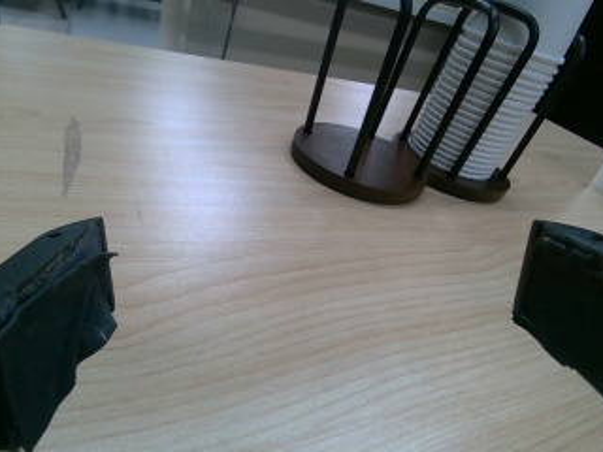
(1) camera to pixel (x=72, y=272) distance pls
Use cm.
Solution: 7.0
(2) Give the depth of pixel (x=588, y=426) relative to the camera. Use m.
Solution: 0.178
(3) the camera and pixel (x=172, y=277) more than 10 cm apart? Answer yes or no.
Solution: yes
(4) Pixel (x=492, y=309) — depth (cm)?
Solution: 22.6
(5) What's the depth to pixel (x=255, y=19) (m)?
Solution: 1.470
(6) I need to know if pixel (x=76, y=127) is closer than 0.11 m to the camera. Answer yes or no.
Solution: no
